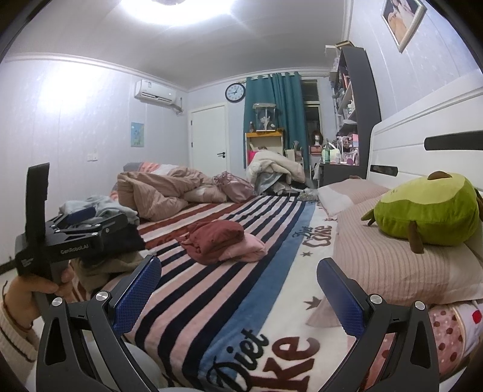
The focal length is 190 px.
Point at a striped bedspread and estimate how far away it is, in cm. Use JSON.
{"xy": [223, 326], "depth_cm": 28.9}
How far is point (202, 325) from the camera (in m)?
0.288
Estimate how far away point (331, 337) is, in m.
0.222
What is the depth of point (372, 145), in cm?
118.0
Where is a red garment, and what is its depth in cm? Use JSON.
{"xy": [207, 240], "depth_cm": 54.3}
